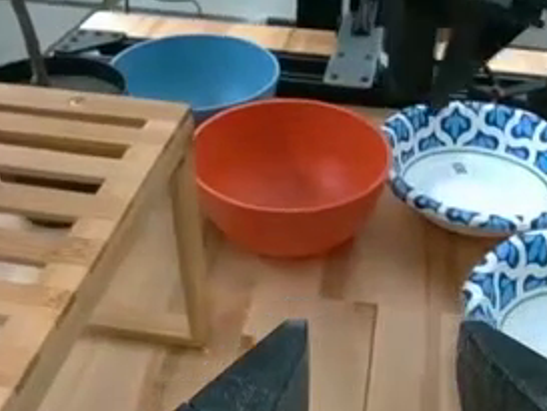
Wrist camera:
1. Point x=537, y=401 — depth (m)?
0.072 metres from the camera.
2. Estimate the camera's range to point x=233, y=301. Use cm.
45.8 centimetres or so.
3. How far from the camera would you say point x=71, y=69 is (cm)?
About 54.4 centimetres.
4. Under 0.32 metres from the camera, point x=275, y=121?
no
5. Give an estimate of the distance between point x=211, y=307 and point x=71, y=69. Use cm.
I get 23.4 centimetres.
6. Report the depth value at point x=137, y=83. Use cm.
I'd estimate 60.9 centimetres.
